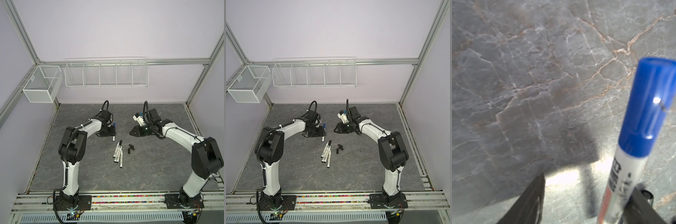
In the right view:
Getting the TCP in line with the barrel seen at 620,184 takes 2.0 cm right and 3.3 cm up.
